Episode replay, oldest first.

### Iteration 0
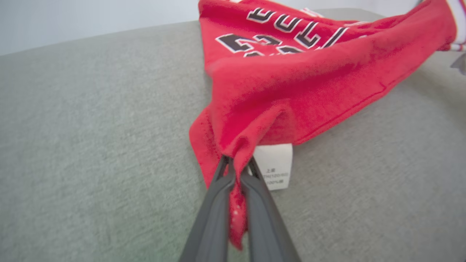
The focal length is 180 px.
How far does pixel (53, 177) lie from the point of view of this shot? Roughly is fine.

11 centimeters.

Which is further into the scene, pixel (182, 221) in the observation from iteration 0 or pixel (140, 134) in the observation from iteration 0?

Pixel (140, 134) in the observation from iteration 0.


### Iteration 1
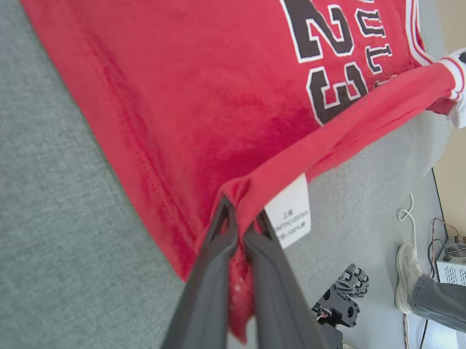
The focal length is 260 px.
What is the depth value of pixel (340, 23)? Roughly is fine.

21 centimeters.


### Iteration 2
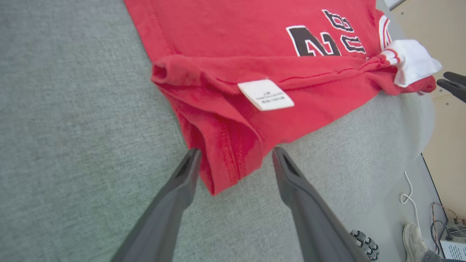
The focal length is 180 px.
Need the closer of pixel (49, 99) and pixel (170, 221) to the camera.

Pixel (170, 221).

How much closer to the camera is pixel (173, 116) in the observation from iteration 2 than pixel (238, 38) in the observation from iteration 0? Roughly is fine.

11 centimeters.


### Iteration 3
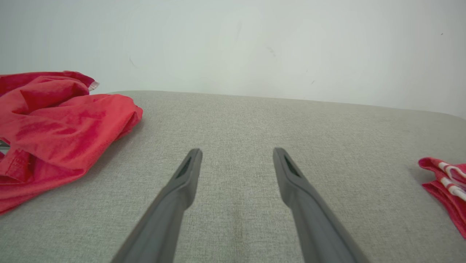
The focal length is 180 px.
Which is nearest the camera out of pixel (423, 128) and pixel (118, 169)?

Pixel (118, 169).

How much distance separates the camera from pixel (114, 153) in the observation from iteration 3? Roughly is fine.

23 centimeters.

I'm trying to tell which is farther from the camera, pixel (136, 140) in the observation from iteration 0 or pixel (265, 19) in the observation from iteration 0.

Pixel (265, 19) in the observation from iteration 0.


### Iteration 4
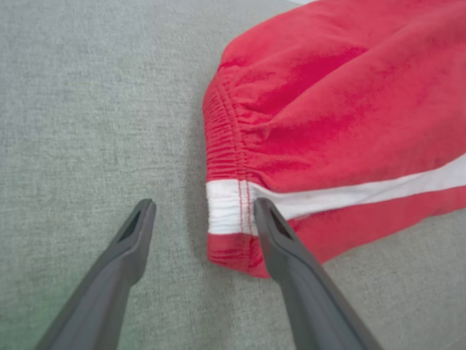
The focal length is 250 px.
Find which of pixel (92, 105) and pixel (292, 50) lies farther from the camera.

Pixel (292, 50).

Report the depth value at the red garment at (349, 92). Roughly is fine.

14 centimeters.

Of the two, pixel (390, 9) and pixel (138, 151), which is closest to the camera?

Pixel (138, 151).

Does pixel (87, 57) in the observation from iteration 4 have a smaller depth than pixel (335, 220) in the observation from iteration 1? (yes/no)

Yes.

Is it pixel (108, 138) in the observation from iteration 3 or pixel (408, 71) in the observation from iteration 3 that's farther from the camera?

Pixel (408, 71) in the observation from iteration 3.

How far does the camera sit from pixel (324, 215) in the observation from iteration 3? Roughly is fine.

6 centimeters.

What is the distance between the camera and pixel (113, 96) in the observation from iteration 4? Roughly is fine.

13 centimeters.

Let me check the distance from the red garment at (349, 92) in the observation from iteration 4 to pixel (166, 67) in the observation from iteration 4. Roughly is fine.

11 centimeters.

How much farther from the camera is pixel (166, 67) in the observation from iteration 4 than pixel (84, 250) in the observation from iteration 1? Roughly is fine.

5 centimeters.

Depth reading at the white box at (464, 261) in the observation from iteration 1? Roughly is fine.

141 centimeters.

